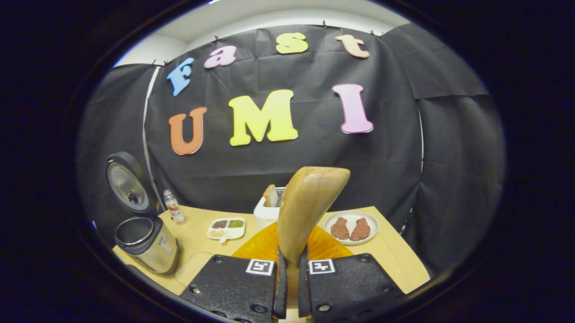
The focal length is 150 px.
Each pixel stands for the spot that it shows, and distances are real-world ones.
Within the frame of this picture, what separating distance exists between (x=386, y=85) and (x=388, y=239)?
2.916 ft

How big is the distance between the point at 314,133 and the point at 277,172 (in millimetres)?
284

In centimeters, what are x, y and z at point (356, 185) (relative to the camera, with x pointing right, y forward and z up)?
(34.9, 67.7, -12.1)

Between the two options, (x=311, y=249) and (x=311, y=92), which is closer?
(x=311, y=249)

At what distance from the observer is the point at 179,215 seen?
1.600 feet

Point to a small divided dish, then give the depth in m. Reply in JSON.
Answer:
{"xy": [226, 228], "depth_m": 0.489}

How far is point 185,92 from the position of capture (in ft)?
2.132

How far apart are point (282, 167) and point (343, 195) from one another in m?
0.359

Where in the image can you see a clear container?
[193,268]

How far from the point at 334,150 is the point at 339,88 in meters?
0.380

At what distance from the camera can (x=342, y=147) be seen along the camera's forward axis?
65.9cm

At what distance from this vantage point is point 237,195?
0.736 metres

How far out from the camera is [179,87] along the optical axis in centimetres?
63.9

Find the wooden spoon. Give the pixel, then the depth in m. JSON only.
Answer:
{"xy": [309, 206], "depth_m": 0.071}

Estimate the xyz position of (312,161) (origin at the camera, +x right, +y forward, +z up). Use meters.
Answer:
(0.115, 0.688, 0.015)

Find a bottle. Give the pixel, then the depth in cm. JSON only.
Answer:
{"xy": [173, 206], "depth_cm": 47.2}

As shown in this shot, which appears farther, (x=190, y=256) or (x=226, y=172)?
(x=226, y=172)

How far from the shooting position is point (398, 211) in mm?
672

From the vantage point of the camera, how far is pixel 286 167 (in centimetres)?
70.6

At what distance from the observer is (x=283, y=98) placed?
68.6 centimetres
